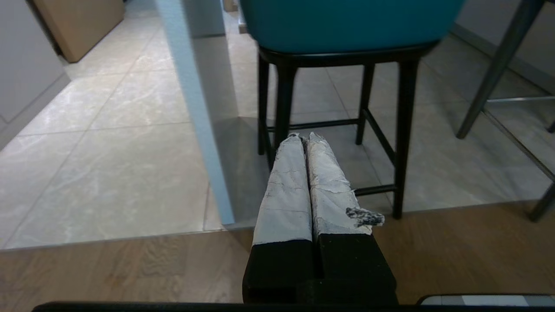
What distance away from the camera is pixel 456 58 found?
5.828 feet

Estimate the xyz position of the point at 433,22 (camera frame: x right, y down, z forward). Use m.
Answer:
(0.272, -0.240, 0.490)

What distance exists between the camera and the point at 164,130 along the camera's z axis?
4.320ft

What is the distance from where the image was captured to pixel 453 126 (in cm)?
126.3

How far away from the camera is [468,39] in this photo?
1.915 meters

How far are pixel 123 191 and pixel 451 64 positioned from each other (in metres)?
1.906

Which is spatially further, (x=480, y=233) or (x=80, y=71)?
(x=80, y=71)

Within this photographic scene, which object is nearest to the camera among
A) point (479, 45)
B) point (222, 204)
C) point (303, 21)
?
point (303, 21)

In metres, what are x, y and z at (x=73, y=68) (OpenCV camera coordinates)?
(-1.375, -0.607, 1.863)

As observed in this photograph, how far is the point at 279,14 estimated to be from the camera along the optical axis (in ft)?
1.493

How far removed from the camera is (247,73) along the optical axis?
1712mm

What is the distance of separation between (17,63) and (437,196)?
1962 mm

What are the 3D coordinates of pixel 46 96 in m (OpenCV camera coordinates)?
(-1.266, -0.340, 1.513)

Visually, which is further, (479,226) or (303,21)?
(479,226)

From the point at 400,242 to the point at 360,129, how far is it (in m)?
0.467

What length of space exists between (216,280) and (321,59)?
641 millimetres

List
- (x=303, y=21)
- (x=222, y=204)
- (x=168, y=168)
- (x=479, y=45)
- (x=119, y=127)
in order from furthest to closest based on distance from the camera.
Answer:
1. (x=479, y=45)
2. (x=119, y=127)
3. (x=168, y=168)
4. (x=222, y=204)
5. (x=303, y=21)

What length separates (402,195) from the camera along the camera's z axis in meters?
0.854

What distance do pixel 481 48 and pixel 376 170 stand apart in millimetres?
1417

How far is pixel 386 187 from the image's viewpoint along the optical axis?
836 millimetres

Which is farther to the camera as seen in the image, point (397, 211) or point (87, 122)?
point (87, 122)

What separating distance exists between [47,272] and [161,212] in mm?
347

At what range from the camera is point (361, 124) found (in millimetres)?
1106
